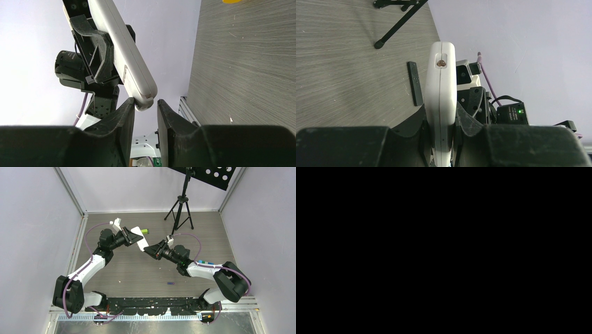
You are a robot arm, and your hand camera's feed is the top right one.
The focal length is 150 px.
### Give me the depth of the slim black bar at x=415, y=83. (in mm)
501 mm

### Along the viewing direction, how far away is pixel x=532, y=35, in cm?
65.6 cm

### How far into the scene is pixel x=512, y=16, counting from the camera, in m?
0.659 m

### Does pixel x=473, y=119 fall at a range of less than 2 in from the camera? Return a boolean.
false

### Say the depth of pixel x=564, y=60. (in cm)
64.6 cm

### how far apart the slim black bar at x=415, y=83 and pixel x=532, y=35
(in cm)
55.0 cm

